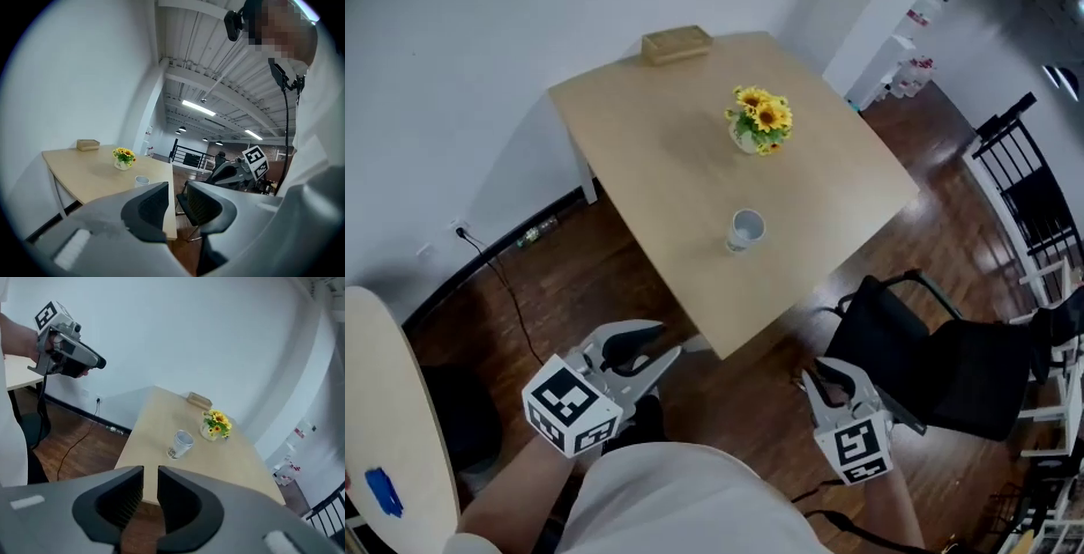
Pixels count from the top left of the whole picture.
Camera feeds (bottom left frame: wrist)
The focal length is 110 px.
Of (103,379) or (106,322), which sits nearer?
(106,322)

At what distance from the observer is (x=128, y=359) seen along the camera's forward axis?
0.959 meters

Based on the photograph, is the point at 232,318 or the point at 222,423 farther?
the point at 232,318

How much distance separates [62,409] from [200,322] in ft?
6.466

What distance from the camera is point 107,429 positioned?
131.3 centimetres

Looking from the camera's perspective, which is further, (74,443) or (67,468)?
(74,443)

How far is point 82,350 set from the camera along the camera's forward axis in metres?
0.148

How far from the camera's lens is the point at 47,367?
15.3cm

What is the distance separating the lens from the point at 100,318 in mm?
729

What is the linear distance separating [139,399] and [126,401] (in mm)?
154

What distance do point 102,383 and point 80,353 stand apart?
3.671ft

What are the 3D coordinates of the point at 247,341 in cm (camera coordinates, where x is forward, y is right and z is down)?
(86.9, 71.3, -66.1)

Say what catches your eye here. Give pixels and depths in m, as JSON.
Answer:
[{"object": "cup", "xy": [181, 443], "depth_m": 0.395}]

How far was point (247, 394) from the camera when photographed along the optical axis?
1.138m

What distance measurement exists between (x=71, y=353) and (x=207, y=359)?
1.051m

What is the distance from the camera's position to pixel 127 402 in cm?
119.3

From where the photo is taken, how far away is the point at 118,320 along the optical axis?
0.762 meters

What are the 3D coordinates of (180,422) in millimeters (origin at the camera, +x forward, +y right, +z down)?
(708, 52, 44)
